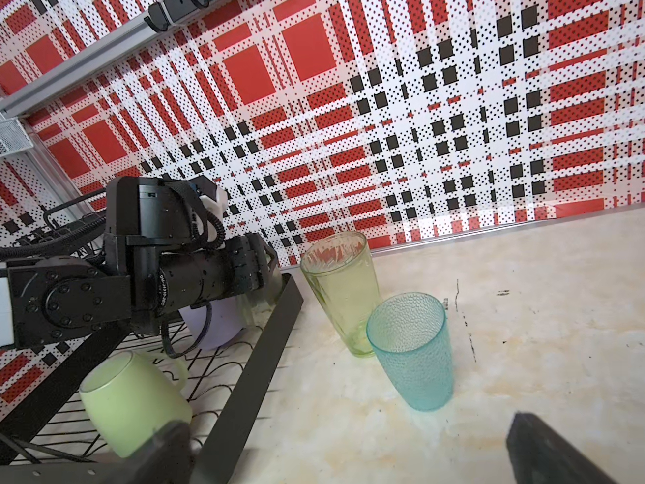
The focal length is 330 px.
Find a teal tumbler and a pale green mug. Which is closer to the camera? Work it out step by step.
Teal tumbler: pixel (428, 379), depth ≈ 31.4 cm
Pale green mug: pixel (133, 400), depth ≈ 35.8 cm
Depths: 31.4 < 35.8
Closer to the camera: teal tumbler
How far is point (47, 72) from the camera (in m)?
0.62
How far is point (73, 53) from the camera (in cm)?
59.3
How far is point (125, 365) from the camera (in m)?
0.37
